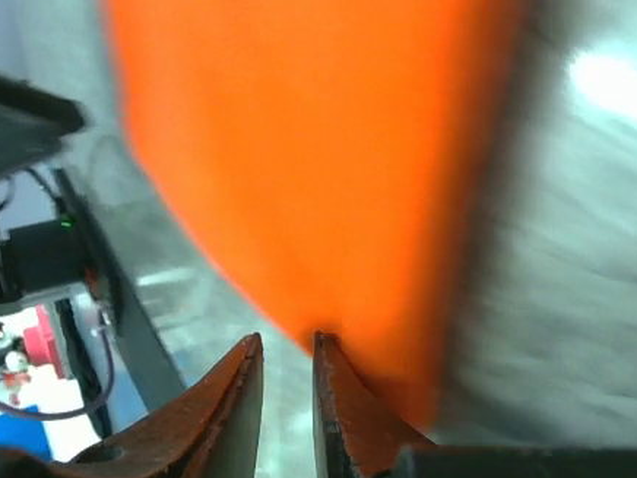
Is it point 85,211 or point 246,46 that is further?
point 85,211

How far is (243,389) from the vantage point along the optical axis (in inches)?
4.08

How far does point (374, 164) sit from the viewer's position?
0.370ft

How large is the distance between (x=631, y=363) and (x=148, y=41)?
0.612ft

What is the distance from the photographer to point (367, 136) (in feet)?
0.371

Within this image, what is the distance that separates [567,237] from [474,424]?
0.164ft

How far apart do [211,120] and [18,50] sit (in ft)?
2.050

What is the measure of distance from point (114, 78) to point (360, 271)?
24.5 cm

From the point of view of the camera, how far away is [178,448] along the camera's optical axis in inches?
2.93

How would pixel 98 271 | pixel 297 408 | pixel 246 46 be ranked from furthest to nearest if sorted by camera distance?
pixel 98 271, pixel 297 408, pixel 246 46

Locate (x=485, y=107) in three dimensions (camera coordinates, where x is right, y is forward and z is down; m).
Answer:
(0.028, 0.099, -0.022)

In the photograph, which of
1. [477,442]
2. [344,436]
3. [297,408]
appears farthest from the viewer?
[297,408]

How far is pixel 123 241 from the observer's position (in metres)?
0.420

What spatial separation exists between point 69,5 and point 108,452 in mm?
381

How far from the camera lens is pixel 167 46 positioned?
7.62 inches

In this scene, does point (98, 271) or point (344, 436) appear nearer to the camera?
point (344, 436)

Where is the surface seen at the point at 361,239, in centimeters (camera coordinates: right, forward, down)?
(0.9, 12.2, 0.0)

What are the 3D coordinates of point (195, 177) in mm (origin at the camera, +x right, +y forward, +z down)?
(-42, 197, -21)

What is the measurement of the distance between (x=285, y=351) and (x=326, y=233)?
8.1 cm

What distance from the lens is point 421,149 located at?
10.2cm

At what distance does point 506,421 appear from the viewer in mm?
112

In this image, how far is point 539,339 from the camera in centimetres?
10.1

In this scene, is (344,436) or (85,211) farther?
(85,211)
